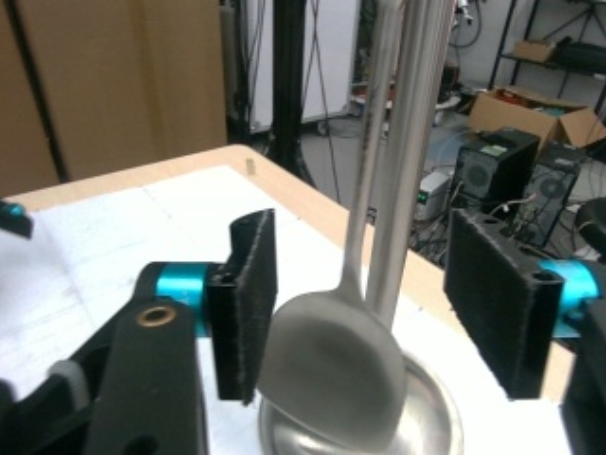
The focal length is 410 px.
Input: Is it the spot at (279, 131) or the spot at (531, 118) that's farther from the camera?
Output: The spot at (531, 118)
Input: Which is at less depth: the spot at (406, 52) or the spot at (158, 291)?
Output: The spot at (158, 291)
Input: does the spot at (527, 268) exceed 4 centimeters in distance from the camera
Answer yes or no.
Output: Yes
